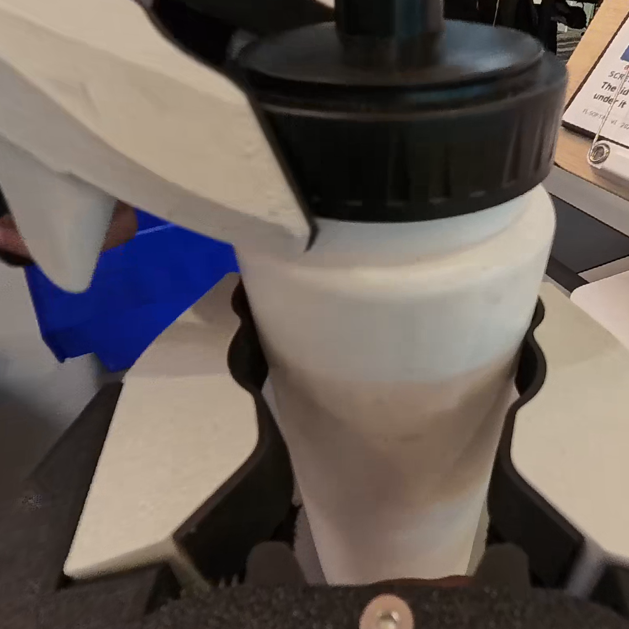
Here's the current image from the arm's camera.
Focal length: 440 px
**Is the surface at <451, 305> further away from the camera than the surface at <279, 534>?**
no

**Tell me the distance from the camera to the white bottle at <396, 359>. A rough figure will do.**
about 3 in

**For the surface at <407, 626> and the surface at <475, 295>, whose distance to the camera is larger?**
the surface at <475, 295>

